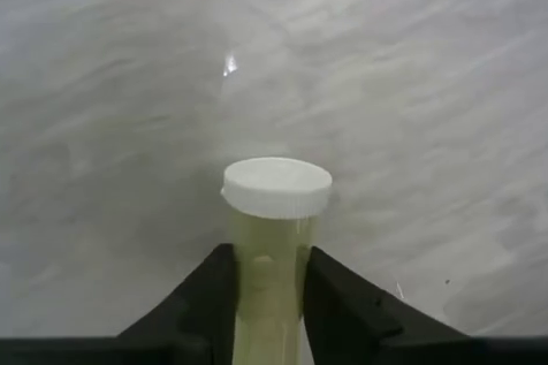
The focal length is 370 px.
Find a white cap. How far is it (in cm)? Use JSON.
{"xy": [278, 190], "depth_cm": 8.4}
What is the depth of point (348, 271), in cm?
8.6
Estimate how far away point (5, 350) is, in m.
0.03
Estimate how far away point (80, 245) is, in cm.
10.1
